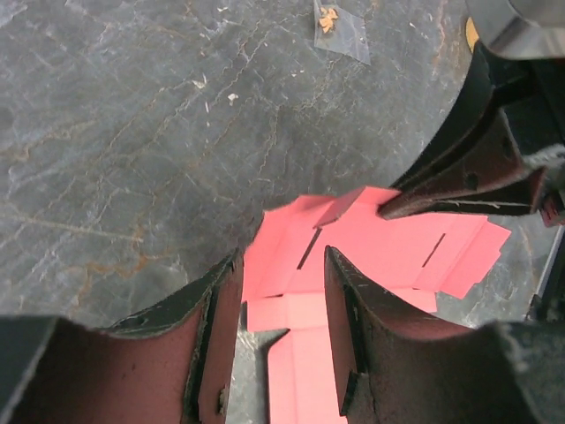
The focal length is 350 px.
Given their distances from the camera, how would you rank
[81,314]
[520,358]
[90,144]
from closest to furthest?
[520,358] < [81,314] < [90,144]

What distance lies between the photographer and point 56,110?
0.638 ft

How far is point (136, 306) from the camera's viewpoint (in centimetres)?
19.1

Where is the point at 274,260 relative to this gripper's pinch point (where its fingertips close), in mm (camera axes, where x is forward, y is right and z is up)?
(55, -5, -8)

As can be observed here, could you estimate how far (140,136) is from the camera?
0.214 meters

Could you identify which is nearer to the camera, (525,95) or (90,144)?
(525,95)

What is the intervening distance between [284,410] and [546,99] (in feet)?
0.691

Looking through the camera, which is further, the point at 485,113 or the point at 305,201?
the point at 305,201

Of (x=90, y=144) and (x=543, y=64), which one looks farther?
(x=90, y=144)

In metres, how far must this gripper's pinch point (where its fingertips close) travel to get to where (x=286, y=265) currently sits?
0.065

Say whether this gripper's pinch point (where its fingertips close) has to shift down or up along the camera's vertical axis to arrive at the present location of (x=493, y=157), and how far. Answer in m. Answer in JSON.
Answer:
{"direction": "up", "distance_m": 0.040}

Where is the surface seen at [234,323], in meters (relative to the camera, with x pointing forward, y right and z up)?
(0.126, -0.020, -0.040)

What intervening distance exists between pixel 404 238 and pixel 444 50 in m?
0.298

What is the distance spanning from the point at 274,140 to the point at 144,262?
128 mm

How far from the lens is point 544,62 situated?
0.104 m

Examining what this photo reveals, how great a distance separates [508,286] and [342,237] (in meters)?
0.258

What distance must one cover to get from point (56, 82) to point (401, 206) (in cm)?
21.0

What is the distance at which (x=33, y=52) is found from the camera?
0.641ft

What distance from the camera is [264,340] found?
0.728 feet

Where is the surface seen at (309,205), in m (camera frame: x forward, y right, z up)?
(0.184, 0.011, 0.004)

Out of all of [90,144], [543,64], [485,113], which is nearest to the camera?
[543,64]

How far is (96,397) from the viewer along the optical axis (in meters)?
0.045

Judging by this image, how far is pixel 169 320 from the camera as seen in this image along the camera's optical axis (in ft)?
0.253

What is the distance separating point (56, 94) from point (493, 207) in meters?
0.252

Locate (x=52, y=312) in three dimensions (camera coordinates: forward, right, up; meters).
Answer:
(0.172, -0.118, -0.050)

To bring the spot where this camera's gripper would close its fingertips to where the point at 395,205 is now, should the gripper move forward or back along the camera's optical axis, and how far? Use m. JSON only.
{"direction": "forward", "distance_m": 0.050}

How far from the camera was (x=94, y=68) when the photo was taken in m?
0.210
